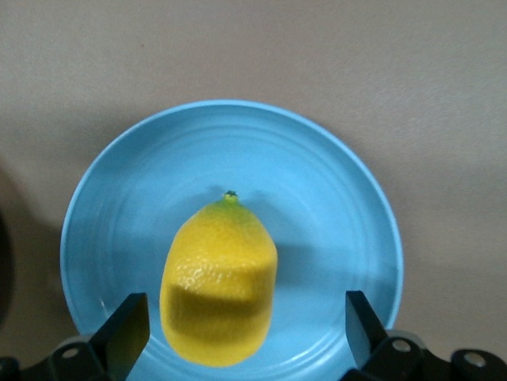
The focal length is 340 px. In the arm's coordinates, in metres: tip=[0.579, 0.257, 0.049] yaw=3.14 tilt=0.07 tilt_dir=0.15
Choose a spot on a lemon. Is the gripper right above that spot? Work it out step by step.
Lemon: at (219, 281)
Spot straight below the gripper: (247, 296)
Gap right in the picture ≈ -0.011 m
Gap up in the picture ≈ 0.012 m
Picture right, in the arm's axes = (cos(yaw), sin(yaw)) = (cos(3.14), sin(3.14)) = (-1.000, 0.002)
Picture up, in the arm's axes = (-sin(yaw), cos(yaw)) = (-0.002, -1.000)
Move = gap right * picture right + gap up * picture up = -0.011 * (-1.000, 0.002) + 0.012 * (-0.002, -1.000) = (0.011, -0.012) m
New position = tip + move = (0.579, 0.257) + (0.011, -0.012) = (0.590, 0.245) m
Distance to move = sqrt(0.011^2 + (-0.012)^2) = 0.016 m
Lined up (within 0.02 m)? 0.016 < 0.02, so yes
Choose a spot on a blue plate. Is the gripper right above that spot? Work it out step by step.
Blue plate: at (337, 199)
Spot straight below the gripper: (247, 296)
Gap right in the picture ≈ 0.049 m
Gap up in the picture ≈ 0.040 m
Picture right, in the arm's axes = (cos(yaw), sin(yaw)) = (cos(3.14), sin(3.14)) = (-1.000, 0.002)
Picture up, in the arm's axes = (-sin(yaw), cos(yaw)) = (-0.002, -1.000)
Move = gap right * picture right + gap up * picture up = 0.049 * (-1.000, 0.002) + 0.040 * (-0.002, -1.000) = (-0.049, -0.040) m
New position = tip + move = (0.579, 0.257) + (-0.049, -0.040) = (0.530, 0.217) m
Distance to move = sqrt((-0.049)^2 + (-0.040)^2) = 0.063 m
Lined up (within 0.02 m)? 0.063 >= 0.02, so no
